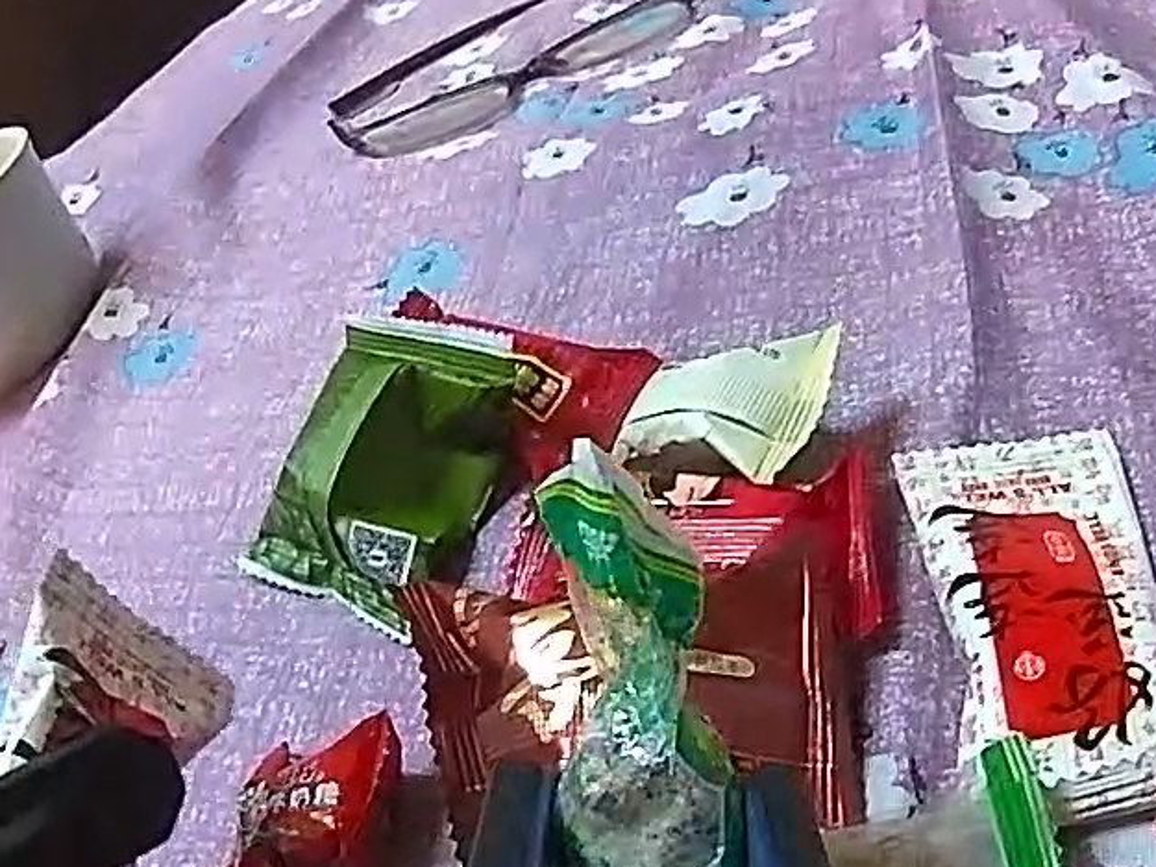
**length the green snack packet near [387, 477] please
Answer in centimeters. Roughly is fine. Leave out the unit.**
6

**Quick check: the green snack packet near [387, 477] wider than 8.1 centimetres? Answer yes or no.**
No.

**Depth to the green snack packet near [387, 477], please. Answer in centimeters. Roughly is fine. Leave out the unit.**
22

